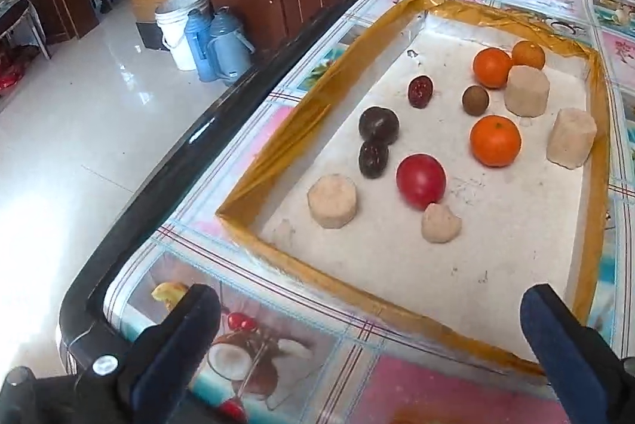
Which side edge of the image is the pale chunk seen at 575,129 close to, left or right?
a. right
b. left
=> a
If a vertical line is drawn on the image halfway between the pale chunk and the red tomato seen at 419,177, is the pale chunk to its right or left?
a. left
b. right
=> b
